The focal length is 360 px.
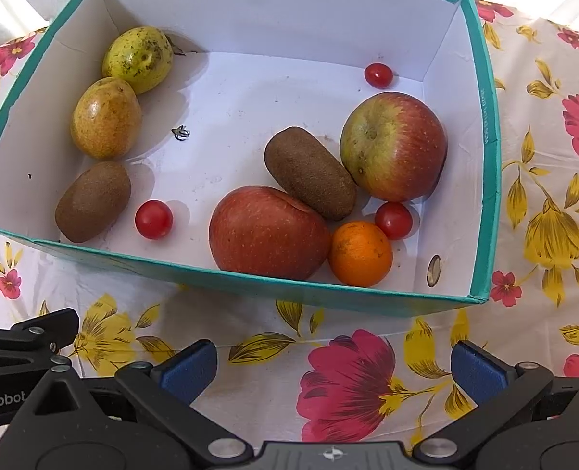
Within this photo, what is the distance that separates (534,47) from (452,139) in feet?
0.816

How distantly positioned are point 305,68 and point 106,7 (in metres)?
0.188

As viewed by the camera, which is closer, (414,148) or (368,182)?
(414,148)

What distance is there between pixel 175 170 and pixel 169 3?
142 mm

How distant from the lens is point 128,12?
0.243 meters

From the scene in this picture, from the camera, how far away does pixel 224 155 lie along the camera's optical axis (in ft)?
0.874

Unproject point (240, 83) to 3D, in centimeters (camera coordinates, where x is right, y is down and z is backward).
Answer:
(-4.4, -12.8, -28.4)

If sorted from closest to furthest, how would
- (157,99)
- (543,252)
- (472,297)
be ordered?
(472,297)
(543,252)
(157,99)

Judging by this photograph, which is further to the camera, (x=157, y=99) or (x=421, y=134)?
(x=157, y=99)

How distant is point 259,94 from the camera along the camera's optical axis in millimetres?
280

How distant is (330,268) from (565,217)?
21.8cm

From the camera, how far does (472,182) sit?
165mm

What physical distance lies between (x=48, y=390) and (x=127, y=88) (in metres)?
0.225

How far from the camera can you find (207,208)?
255mm

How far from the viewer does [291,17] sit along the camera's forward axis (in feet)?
0.793

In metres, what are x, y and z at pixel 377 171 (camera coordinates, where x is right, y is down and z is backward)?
(0.051, -0.038, -0.205)

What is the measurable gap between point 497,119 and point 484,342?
0.522ft

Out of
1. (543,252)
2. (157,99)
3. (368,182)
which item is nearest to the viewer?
(368,182)

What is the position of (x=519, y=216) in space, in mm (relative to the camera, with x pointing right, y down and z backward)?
(184, -18, -246)

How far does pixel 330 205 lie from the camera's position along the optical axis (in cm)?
21.9

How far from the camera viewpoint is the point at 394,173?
198 mm

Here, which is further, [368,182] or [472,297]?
[368,182]

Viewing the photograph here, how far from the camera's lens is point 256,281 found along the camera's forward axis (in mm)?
134
